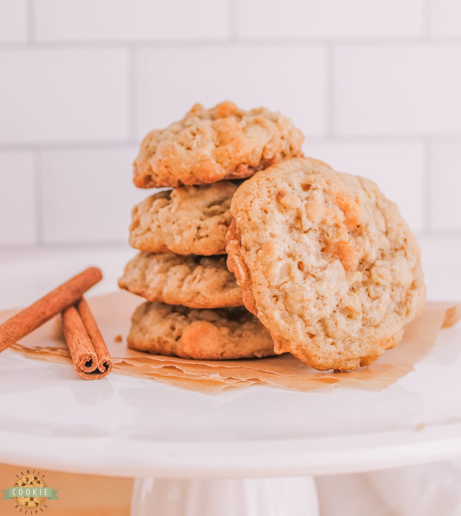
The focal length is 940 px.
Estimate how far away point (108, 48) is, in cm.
69.8
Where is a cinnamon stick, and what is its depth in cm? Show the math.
Pixel: (86, 342)
Opposite edges: (72, 306), (98, 378)
Size in the image = sqrt((98 - 72)**2 + (378 - 306)**2) = 77 px
Actual size ~ 2.9 cm
Distance = focal length * actual size / size in the image = 940 * 2.9 / 77 = 35.4 cm
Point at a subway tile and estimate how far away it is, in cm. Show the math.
Pixel: (232, 81)
Opposite edges: (138, 83), (323, 83)
Size in the image = 323 - 138 = 185 px
Actual size ~ 14.1 cm
Distance = focal length * actual size / size in the image = 940 * 14.1 / 185 = 71.6 cm
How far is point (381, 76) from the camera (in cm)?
71.9
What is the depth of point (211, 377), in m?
0.331
